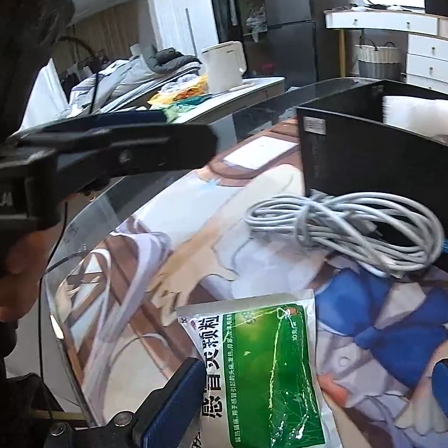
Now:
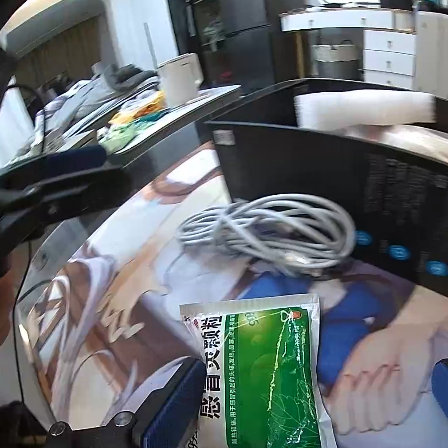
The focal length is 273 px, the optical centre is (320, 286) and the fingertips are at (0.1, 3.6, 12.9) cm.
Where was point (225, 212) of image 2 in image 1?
[311, 202]
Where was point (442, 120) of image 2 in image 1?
out of view
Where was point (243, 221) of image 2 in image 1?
[333, 213]
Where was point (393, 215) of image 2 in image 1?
out of view
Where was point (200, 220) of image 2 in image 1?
[273, 207]
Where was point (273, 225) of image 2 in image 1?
[360, 223]
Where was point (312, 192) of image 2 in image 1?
[404, 195]
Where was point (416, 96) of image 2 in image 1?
out of view
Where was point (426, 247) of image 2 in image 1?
out of view
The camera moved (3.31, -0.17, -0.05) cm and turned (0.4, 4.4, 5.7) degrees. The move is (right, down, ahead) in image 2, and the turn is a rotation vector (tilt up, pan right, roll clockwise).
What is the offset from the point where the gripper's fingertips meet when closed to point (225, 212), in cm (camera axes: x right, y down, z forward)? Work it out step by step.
Match in image 1: (311, 202)
Lens distortion: too large to triangulate
Depth: about 14.1 cm
Right of the camera: about -5.3 cm
Down from the camera: about -4.1 cm
Offset = (right, down, depth) - fingertips = (-5.3, -4.1, 14.1) - (0.1, 3.6, 12.9) = (-5.4, -7.7, 1.2) cm
Between the fingers? no
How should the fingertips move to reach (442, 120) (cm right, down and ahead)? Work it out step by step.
Match in image 1: out of view, so can't triangulate
Depth: about 16.2 cm
Right of the camera: about 9.2 cm
Down from the camera: about -12.4 cm
Offset = (right, down, depth) - fingertips = (9.2, -12.4, 16.2) - (0.1, 3.6, 12.9) = (9.1, -16.0, 3.3) cm
Between the fingers? no
